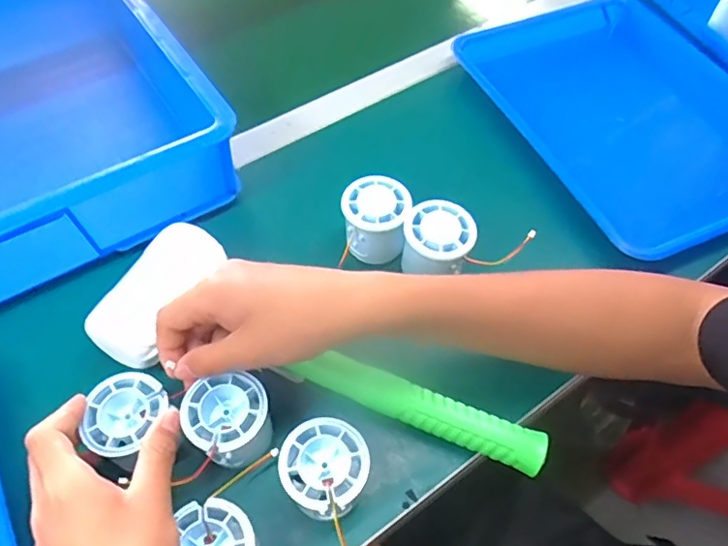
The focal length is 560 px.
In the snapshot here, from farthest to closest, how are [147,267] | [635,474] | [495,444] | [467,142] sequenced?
[635,474], [467,142], [147,267], [495,444]

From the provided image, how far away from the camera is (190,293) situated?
346 mm

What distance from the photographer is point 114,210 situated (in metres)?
0.463

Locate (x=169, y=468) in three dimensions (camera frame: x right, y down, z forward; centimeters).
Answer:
(-11.7, 11.7, 33.5)

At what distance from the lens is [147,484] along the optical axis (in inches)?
12.48

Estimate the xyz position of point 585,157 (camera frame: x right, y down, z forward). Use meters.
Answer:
(0.300, -0.157, 0.758)

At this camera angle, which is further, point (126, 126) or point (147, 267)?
point (126, 126)

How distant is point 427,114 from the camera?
0.594 metres

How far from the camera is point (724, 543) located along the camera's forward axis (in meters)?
1.006

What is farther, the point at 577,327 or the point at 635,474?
the point at 635,474

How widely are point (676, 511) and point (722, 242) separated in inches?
30.54

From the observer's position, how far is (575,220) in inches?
19.87

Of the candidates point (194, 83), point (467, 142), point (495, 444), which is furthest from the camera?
point (467, 142)

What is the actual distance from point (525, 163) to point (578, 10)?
0.262m

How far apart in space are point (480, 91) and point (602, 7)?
0.244m

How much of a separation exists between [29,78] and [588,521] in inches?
30.22

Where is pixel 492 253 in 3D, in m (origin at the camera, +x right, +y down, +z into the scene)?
(0.127, -0.020, 0.551)

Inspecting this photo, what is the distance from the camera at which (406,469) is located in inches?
15.61

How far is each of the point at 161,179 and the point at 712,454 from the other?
0.990m

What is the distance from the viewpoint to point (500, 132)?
0.555 metres

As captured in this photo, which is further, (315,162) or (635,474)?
(635,474)

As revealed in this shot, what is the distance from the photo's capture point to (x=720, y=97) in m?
0.608

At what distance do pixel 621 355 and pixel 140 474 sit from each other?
30.6 centimetres
